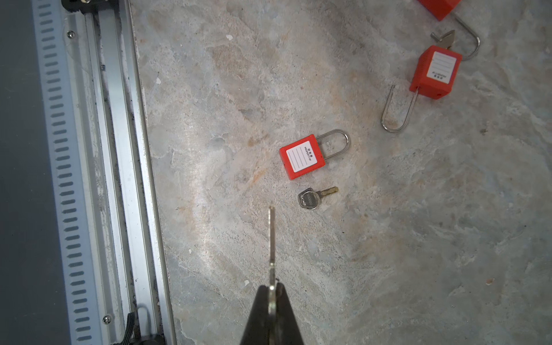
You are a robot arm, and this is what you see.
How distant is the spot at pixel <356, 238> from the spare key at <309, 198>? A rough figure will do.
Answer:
About 8 centimeters.
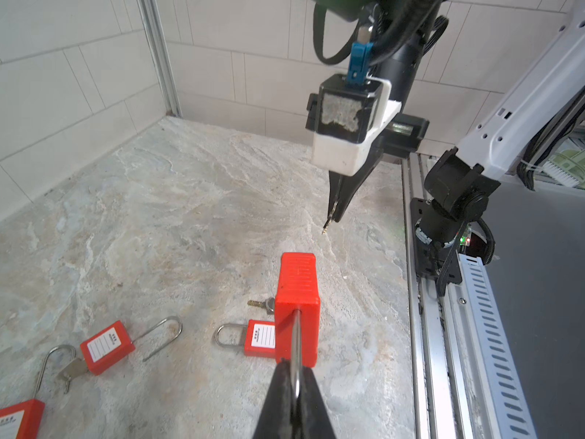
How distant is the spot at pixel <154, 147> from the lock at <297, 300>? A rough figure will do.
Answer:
About 68 centimeters.
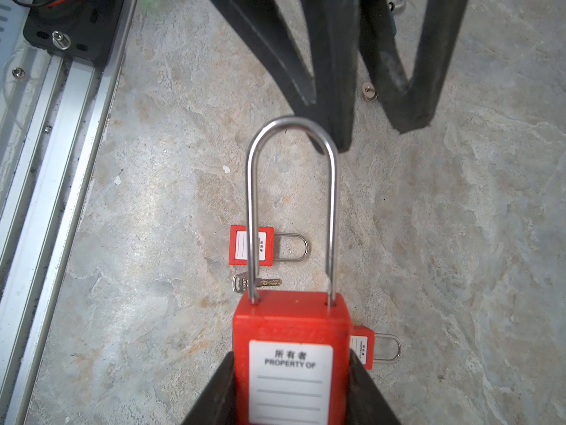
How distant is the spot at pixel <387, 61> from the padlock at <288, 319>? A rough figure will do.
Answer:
About 9 centimeters.
